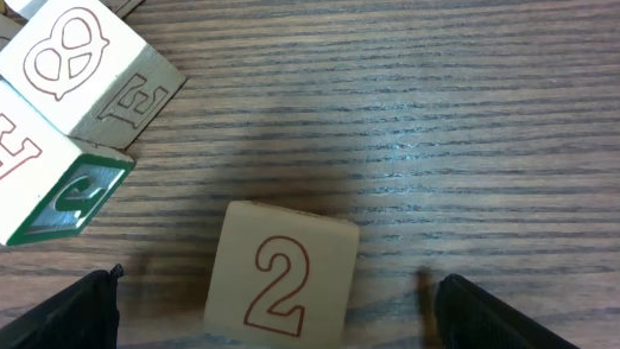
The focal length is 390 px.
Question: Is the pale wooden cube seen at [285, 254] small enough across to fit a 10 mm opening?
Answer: no

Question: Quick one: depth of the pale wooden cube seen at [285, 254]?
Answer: approximately 0.084 m

